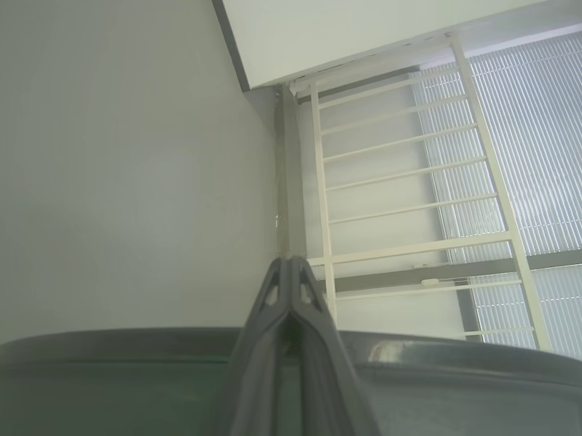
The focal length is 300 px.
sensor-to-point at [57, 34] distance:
59 centimetres
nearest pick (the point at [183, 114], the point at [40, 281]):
the point at [40, 281]
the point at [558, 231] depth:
127 centimetres
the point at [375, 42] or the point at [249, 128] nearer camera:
the point at [375, 42]
